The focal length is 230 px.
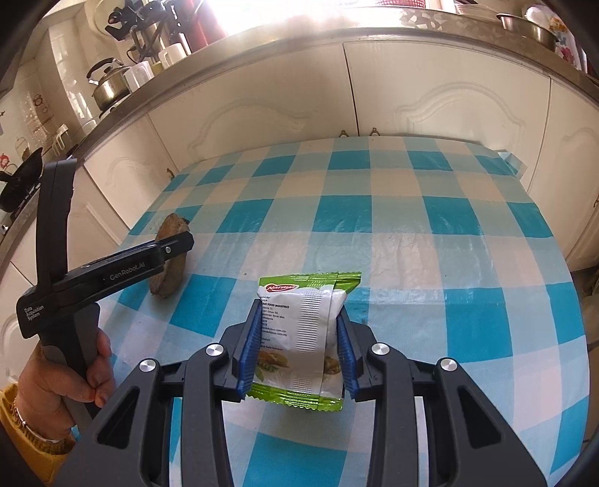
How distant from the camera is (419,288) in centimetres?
15.2

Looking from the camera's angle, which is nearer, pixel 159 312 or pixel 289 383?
pixel 289 383

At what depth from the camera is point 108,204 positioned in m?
0.606

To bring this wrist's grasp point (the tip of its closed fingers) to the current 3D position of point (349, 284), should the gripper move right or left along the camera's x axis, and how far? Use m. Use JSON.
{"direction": "right", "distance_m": 0.024}

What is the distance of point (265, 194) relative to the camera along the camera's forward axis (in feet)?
0.915

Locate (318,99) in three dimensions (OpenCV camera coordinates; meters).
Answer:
(0.027, -0.236, 0.311)

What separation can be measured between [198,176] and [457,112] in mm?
468

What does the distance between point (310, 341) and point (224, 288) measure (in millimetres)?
116

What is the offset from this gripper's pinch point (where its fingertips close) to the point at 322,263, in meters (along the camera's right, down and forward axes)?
(0.017, -0.024, 0.059)

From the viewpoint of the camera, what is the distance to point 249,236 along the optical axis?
0.759 ft

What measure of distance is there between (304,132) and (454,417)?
40.8 centimetres

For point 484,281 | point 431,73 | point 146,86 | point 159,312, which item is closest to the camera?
point 484,281

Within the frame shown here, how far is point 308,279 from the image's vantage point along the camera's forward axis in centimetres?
12.1

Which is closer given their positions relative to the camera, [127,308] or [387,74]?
[127,308]

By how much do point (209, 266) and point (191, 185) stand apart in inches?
8.67

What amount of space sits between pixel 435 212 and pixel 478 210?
54mm

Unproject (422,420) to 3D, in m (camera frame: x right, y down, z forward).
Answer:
(0.071, 0.100, 0.092)

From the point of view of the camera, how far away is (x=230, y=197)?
295 millimetres

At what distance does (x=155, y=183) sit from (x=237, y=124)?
0.308 meters

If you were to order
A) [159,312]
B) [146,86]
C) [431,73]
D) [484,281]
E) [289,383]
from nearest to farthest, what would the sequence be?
[289,383] < [484,281] < [159,312] < [431,73] < [146,86]

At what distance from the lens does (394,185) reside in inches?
9.31

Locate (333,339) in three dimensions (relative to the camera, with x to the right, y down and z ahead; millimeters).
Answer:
(15, 42, 101)

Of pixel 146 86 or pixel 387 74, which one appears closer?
pixel 387 74

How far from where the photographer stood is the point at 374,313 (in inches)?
5.85

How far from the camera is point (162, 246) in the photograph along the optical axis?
165 mm

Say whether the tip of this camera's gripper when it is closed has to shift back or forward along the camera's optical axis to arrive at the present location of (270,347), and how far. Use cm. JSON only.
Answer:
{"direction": "back", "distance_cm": 2.2}

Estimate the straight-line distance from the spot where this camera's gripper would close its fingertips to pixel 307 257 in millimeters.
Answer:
73
